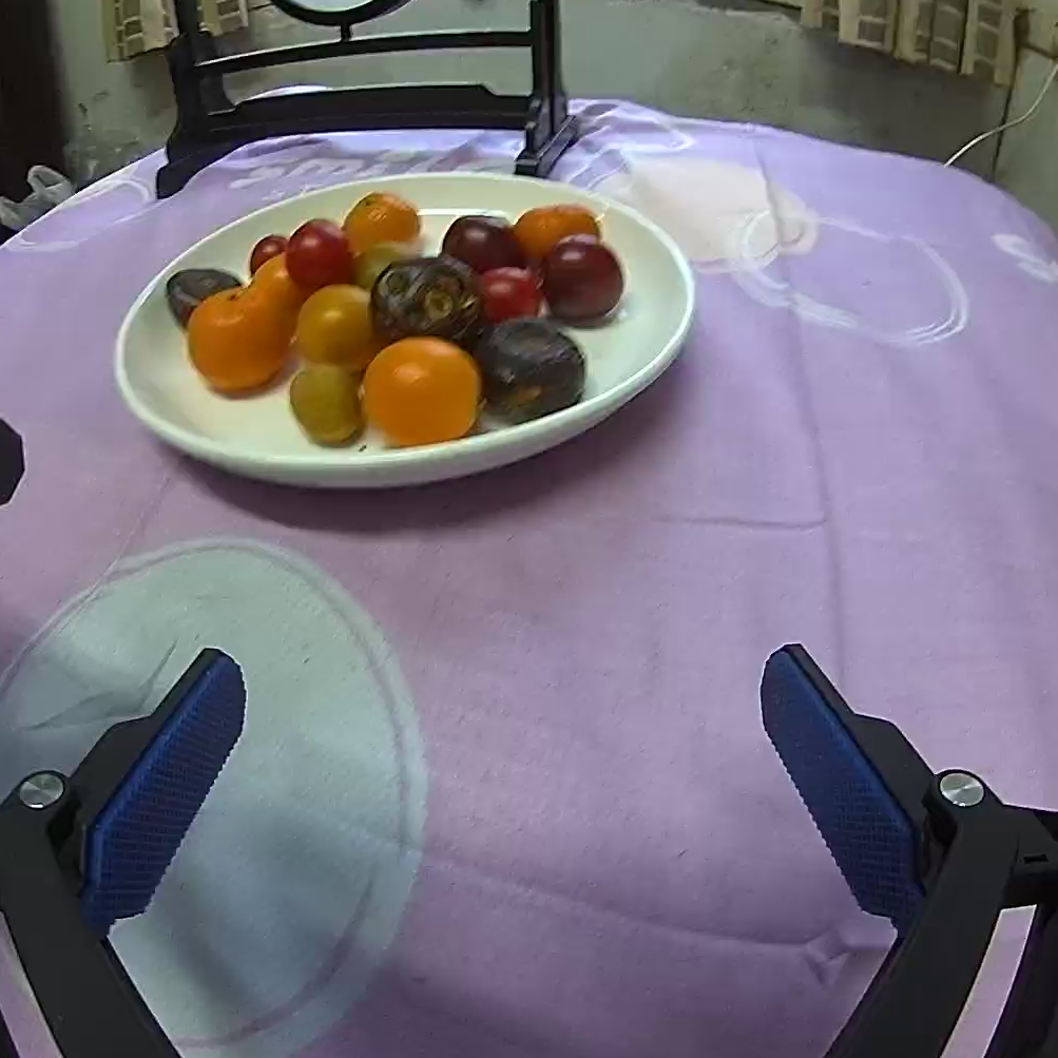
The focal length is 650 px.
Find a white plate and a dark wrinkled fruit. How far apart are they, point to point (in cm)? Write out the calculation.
White plate: pixel (187, 402), depth ≈ 24.9 cm
Dark wrinkled fruit: pixel (427, 296), depth ≈ 22.7 cm
Gap across the image ≈ 11.1 cm
Depth gap = 24.9 - 22.7 = 2.2 cm
Distance = √(gap across the image² + depth gap²) = √(11.1² + 2.2²) = 11.3 cm
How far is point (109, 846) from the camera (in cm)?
6.0
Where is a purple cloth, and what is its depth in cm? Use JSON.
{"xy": [908, 454], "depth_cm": 22.4}
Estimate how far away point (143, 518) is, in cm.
21.6
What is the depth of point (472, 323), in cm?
23.2
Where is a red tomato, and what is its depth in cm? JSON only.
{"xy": [316, 254], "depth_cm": 25.0}
